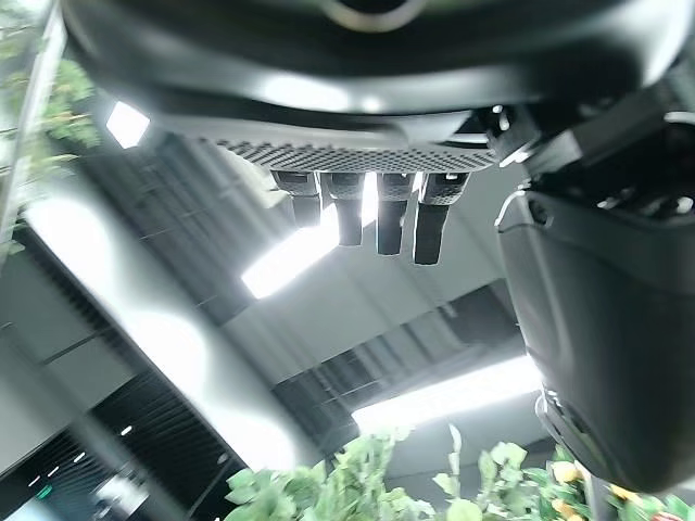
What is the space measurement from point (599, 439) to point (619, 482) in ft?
0.05

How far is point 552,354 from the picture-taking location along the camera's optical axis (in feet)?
0.25

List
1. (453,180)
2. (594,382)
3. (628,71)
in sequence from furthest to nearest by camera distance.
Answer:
(453,180) → (594,382) → (628,71)

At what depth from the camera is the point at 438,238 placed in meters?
0.15

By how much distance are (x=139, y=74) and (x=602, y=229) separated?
7.6 centimetres

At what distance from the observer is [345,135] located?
6.0 cm

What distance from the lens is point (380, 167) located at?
0.08 m

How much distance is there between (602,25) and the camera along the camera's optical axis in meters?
0.04

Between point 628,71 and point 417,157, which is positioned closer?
point 628,71

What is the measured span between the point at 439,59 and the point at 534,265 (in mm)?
43

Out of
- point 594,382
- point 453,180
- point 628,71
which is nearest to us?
point 628,71

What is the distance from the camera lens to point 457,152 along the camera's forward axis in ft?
0.23

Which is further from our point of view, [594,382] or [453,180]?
[453,180]

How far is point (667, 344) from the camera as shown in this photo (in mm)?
58

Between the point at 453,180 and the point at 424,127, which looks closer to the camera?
the point at 424,127

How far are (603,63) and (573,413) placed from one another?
7.8 cm

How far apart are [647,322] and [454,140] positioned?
0.05m

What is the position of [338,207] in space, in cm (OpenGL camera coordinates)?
(-1.2, 3.1, -16.1)

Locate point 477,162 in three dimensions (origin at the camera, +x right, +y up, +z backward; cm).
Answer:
(2.7, 2.6, -7.8)

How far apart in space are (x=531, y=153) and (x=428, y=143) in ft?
0.06

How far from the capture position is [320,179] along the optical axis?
0.14 meters

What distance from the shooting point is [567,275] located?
2.43 inches

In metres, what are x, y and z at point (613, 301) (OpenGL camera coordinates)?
(0.044, -0.005, -0.058)
